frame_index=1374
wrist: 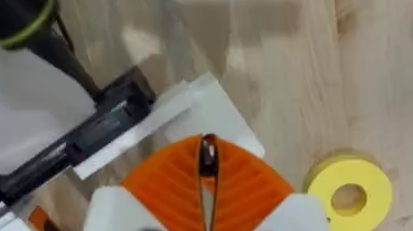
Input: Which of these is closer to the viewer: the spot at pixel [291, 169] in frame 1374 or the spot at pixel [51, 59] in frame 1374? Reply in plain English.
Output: The spot at pixel [51, 59] in frame 1374 is nearer.
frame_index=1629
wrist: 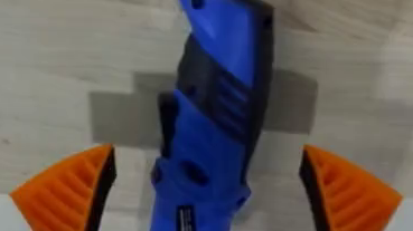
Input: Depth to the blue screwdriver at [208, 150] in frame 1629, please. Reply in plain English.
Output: Estimated at 8.0 inches.
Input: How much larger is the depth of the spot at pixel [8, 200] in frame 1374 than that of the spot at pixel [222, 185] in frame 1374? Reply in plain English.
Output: My estimate is 1.7 inches.
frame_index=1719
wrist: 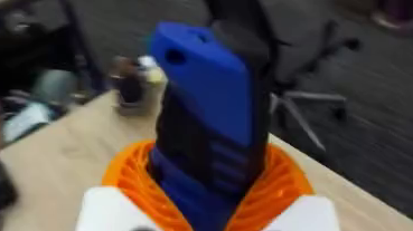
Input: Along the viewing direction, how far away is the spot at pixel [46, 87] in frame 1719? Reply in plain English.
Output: Close to 48.9 inches.
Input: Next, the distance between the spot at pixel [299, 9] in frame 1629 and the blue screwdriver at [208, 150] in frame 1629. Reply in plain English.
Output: 3.4 inches
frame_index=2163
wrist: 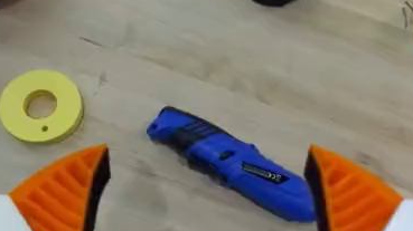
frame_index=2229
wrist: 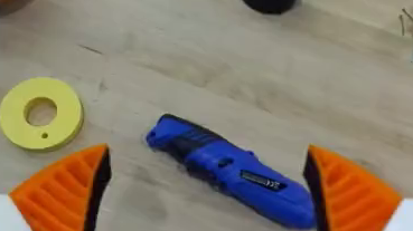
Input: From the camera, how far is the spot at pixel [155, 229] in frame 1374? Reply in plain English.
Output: I'd say 5.5 inches.
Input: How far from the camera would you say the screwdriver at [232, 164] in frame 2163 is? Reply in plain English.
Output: About 16.9 inches.
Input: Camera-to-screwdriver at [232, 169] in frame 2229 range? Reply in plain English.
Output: Close to 17.0 inches.
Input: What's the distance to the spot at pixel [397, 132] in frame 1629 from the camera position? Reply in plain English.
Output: It's about 9.4 inches away.
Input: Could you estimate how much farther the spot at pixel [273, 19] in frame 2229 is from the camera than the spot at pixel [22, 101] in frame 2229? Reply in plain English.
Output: Roughly 4.3 inches farther from the camera.
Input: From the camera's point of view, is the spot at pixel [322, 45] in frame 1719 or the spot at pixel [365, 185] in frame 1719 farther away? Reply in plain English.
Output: The spot at pixel [322, 45] in frame 1719 is further away.
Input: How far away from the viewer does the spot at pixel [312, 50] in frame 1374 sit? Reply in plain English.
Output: 15.5 inches from the camera.
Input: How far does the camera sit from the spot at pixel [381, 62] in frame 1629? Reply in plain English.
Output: Somewhere near 8.8 inches.
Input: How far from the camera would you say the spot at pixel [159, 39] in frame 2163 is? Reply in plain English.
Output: I'd say 20.6 inches.
